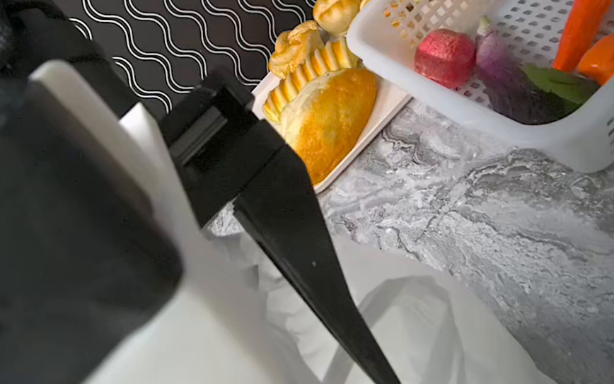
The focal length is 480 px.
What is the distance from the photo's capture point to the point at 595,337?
0.332m

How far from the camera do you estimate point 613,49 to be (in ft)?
1.194

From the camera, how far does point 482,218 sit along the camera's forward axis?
1.356 ft

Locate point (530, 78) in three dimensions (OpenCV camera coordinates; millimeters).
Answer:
(163, -82, 371)

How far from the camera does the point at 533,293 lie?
364 millimetres

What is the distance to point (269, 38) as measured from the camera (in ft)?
2.460

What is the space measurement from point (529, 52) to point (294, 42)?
30.9 centimetres

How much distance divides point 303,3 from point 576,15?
17.04 inches

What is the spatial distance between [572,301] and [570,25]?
21.3cm

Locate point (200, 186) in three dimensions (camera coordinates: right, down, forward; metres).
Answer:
(-0.029, -0.002, 0.124)

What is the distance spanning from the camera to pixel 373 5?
0.469 meters

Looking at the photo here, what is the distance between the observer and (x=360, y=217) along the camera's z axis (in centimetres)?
49.3

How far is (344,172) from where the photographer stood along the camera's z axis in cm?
53.8

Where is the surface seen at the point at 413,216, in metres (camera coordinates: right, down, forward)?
(0.093, 0.017, 0.455)

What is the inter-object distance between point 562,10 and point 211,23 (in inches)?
18.09

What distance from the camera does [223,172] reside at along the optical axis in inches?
4.94
